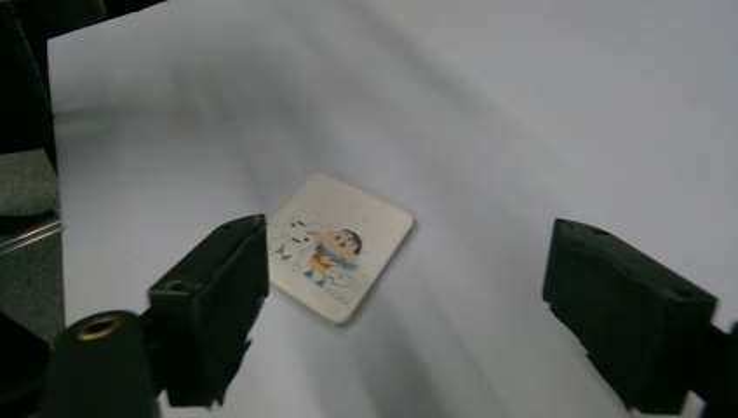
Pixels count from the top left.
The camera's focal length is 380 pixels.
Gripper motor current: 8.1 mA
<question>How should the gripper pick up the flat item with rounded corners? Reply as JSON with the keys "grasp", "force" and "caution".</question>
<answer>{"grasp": "close the fingers on two opposite edges, low to the table", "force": "gentle", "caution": "it is thin, so avoid pressing the fingertips hard into the table"}</answer>
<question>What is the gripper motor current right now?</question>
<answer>8.1 mA</answer>
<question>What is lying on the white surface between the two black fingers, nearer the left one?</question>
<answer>It is a flat, pale square with rounded corners and a cartoon picture on it, like a coaster.</answer>
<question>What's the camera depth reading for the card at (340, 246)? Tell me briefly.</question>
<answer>6.6 inches, roughly.</answer>
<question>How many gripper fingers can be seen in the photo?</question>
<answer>Two</answer>
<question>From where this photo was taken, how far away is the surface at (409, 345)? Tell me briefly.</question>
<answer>5.5 inches or so.</answer>
